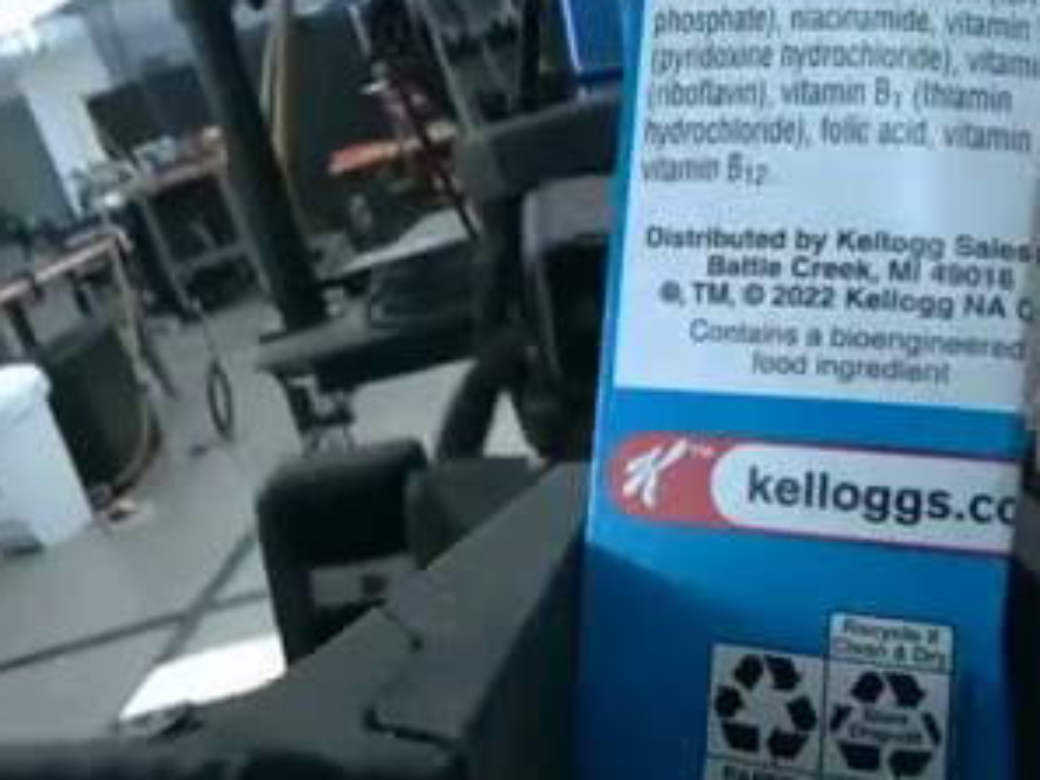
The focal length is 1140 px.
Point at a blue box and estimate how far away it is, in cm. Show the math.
Location: (866, 22)
Edges: (607, 381), (1029, 417)
Size in pixels = √((1029 − 607)² + (417 − 381)²) = 424 px
Actual size ≈ 3.2 cm
Distance = focal length × actual size / size in pixels = 1140 × 3.2 / 424 = 8.6 cm
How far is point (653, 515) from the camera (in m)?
0.088
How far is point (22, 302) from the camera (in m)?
4.598
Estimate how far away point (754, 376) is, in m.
0.086
